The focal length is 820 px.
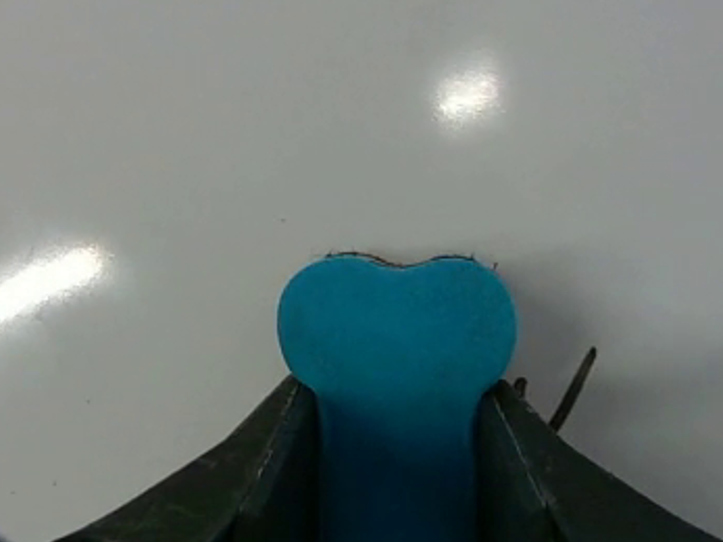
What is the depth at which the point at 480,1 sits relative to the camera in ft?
0.508

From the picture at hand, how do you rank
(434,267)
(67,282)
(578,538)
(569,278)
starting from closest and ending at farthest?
(578,538) < (434,267) < (569,278) < (67,282)

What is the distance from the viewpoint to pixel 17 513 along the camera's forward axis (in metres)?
0.174

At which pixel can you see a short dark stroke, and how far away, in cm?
(574, 388), 14.7 cm

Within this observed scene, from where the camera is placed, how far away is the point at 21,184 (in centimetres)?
17.5

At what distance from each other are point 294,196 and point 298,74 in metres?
0.024

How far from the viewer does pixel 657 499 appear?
0.145m

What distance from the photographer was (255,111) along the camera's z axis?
0.164 m

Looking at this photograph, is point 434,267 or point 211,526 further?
point 434,267

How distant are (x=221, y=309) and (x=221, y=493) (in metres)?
0.076

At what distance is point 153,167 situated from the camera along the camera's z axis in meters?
0.169

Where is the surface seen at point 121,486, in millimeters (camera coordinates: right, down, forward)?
(-49, 44, 168)

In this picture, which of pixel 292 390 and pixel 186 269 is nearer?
pixel 292 390

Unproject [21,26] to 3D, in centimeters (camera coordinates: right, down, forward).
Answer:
(-7.1, -5.1, 17.5)

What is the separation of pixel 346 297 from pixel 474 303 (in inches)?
0.78

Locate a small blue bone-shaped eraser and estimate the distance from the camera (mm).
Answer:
(396, 340), 129 mm

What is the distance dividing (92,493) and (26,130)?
7.7 centimetres

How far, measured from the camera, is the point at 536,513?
8.6 centimetres

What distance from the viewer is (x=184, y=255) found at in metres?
0.167
